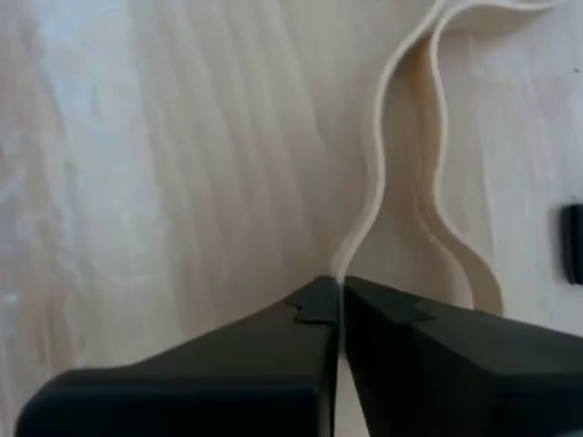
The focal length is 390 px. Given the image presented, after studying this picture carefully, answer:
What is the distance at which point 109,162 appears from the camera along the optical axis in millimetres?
97

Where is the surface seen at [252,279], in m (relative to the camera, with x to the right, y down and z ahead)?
(-0.011, 0.016, 0.105)

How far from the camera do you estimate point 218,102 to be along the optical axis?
3.96 inches

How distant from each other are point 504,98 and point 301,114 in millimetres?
61

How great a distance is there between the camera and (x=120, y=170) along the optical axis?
0.321 feet

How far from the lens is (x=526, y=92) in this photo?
11.4cm

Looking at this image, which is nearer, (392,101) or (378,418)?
(378,418)

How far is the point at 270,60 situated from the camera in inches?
4.02

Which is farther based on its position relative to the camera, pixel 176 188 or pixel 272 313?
pixel 176 188

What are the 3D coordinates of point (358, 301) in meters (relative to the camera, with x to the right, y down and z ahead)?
(0.014, 0.017, 0.081)

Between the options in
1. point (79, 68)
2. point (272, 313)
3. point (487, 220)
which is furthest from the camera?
point (487, 220)

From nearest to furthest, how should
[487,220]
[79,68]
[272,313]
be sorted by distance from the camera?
[272,313]
[79,68]
[487,220]

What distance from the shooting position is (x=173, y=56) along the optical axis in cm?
9.8

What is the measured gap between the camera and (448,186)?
0.369 feet

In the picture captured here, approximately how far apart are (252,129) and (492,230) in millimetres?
76

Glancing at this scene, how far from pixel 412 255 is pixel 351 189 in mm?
26

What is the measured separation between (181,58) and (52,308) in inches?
2.75

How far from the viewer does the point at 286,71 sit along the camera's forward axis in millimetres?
103

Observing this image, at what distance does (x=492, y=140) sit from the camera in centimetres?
11.4

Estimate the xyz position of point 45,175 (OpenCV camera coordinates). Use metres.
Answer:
(-0.059, -0.010, 0.095)

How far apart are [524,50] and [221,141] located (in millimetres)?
92

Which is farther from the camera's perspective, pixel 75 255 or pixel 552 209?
pixel 552 209

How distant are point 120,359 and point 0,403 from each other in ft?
0.10
